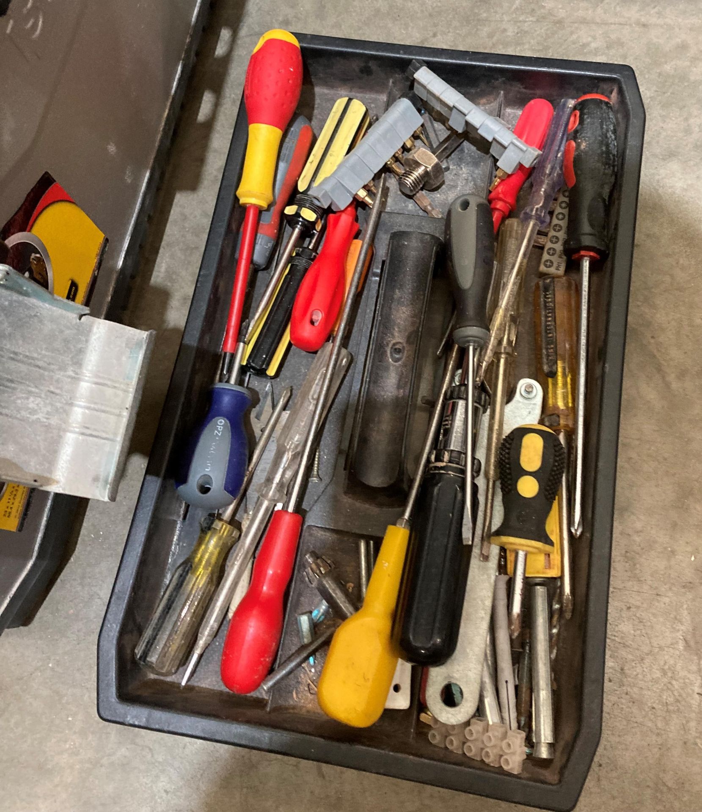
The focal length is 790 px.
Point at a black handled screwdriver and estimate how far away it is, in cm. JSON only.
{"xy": [586, 233], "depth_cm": 50.1}
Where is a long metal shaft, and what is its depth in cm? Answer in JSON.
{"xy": [337, 348], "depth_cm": 50.2}
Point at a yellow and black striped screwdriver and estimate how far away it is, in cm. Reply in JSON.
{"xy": [559, 385], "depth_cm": 50.3}
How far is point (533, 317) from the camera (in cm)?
53.7
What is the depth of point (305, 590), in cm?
50.4
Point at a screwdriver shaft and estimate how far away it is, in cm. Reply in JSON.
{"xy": [580, 400], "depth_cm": 48.9}
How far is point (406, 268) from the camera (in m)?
0.50
